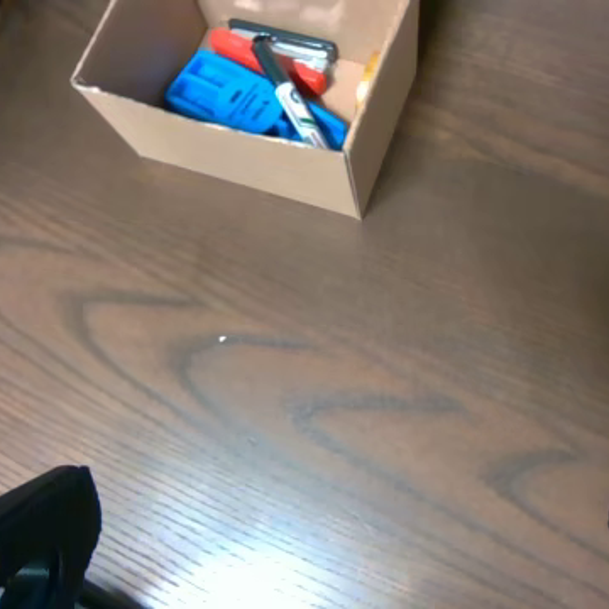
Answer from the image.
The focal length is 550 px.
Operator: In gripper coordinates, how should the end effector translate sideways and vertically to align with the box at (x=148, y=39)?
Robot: Left 15.2 cm / up 8.0 cm.
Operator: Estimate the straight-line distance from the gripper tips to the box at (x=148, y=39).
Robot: 41.4 cm.
